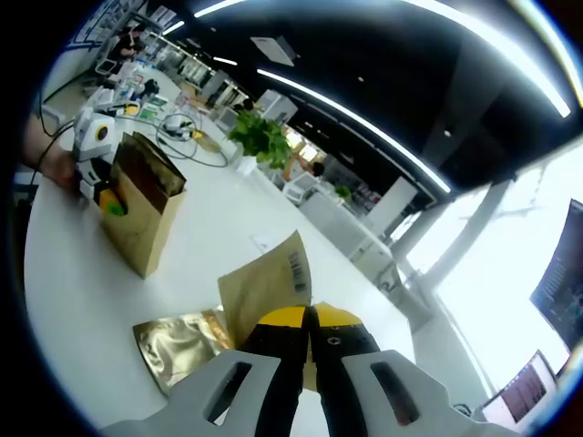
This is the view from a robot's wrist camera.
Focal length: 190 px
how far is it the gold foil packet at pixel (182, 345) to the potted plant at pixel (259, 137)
85.7 cm
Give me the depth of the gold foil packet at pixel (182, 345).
16.7 cm
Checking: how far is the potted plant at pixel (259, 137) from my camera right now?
82.8 cm
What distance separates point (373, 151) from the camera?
505.5 cm
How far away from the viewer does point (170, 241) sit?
30.0 cm
